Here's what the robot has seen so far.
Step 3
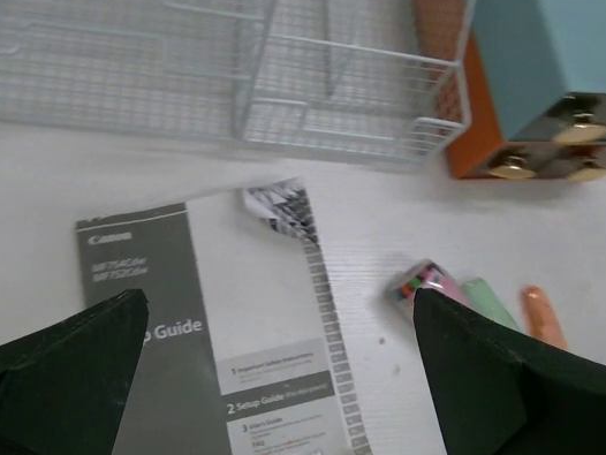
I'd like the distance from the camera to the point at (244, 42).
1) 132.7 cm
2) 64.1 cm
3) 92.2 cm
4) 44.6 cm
4)
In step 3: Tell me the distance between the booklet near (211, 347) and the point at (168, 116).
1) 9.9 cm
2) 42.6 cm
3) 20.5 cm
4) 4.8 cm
3)
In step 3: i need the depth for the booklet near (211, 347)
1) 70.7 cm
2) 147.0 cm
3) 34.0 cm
3)
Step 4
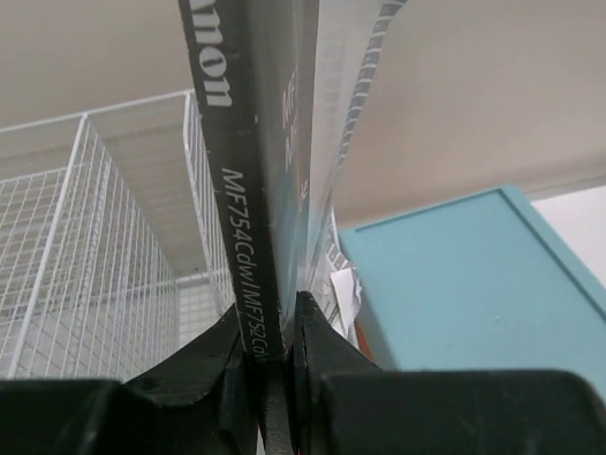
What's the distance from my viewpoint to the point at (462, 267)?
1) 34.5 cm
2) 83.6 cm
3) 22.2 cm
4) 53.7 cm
1)
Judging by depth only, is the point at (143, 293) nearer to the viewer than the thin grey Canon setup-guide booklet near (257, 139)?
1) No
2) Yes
1)
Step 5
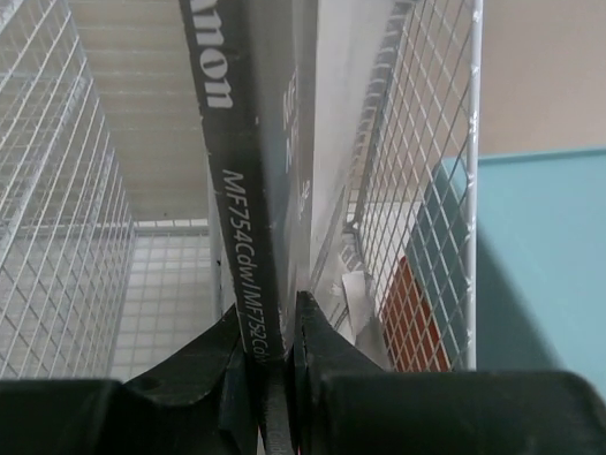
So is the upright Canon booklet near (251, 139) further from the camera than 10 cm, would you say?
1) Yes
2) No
2)
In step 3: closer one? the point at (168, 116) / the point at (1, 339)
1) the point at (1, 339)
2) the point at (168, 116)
1)
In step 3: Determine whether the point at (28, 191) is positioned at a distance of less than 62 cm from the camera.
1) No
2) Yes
2)
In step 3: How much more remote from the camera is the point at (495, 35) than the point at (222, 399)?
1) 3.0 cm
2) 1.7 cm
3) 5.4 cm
3)
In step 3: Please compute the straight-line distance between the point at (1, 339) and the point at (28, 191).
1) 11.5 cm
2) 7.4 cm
1)
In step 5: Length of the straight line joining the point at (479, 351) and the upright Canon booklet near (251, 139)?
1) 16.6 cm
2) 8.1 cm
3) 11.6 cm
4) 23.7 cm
1)
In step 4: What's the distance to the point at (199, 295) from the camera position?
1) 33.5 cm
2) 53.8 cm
2)
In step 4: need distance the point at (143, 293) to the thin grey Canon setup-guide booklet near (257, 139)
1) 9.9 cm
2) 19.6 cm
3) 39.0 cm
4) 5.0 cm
3)
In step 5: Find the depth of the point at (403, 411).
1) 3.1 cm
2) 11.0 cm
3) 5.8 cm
1)
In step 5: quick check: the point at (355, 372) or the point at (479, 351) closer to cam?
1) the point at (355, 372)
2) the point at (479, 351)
1)
